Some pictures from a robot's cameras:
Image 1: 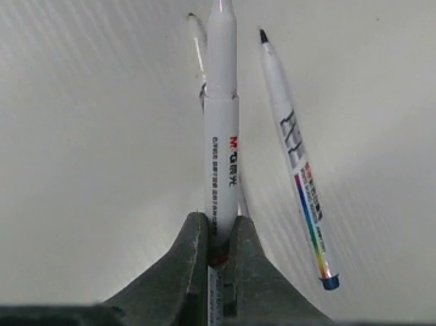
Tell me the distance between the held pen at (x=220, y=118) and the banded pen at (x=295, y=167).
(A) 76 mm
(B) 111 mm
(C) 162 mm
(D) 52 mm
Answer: B
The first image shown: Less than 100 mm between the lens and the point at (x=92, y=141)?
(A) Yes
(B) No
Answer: B
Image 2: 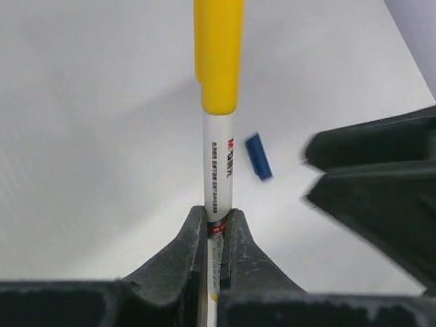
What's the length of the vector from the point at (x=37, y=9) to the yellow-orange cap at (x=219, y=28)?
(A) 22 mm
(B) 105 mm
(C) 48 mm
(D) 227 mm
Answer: D
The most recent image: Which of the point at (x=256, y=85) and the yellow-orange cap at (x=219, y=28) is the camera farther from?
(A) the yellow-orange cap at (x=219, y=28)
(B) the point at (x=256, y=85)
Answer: B
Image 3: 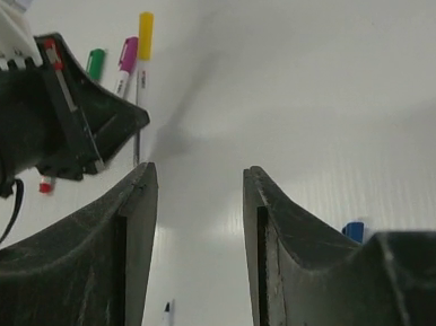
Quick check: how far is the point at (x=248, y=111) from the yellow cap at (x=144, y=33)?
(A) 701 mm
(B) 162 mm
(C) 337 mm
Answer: B
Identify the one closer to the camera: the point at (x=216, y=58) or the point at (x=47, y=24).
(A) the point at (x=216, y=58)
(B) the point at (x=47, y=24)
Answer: A
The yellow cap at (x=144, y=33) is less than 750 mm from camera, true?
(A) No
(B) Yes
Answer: B
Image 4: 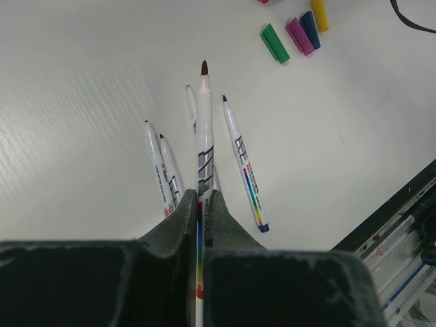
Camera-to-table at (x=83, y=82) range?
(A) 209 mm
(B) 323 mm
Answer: A
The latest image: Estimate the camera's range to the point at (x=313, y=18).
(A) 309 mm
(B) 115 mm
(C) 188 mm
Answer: A
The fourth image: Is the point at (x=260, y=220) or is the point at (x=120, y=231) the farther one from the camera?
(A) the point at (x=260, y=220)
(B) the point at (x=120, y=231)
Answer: A
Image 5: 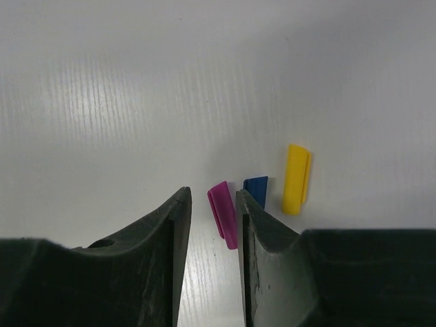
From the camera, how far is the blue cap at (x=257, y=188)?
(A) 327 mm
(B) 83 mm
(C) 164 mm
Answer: C
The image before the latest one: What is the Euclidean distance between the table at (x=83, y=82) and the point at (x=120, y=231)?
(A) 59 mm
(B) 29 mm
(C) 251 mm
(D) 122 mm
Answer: D
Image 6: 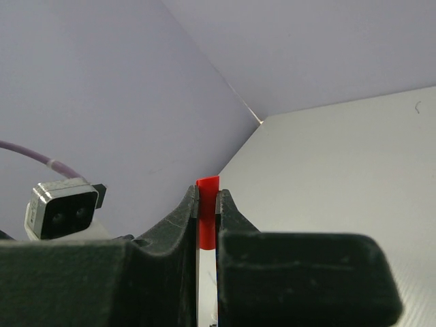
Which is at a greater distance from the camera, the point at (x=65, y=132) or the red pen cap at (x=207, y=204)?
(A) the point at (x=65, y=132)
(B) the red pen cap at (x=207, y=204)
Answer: A
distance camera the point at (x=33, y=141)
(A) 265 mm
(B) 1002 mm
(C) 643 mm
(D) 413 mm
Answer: C
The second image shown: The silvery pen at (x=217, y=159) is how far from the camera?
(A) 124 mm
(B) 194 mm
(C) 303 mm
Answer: A
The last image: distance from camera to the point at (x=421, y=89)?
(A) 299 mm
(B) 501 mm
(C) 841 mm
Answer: B
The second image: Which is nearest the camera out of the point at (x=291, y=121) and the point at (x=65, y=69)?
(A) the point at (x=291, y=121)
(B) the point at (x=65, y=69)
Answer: B
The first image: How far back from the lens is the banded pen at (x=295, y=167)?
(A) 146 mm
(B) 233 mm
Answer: B
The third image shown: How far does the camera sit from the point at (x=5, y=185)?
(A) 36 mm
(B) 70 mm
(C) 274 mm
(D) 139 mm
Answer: C
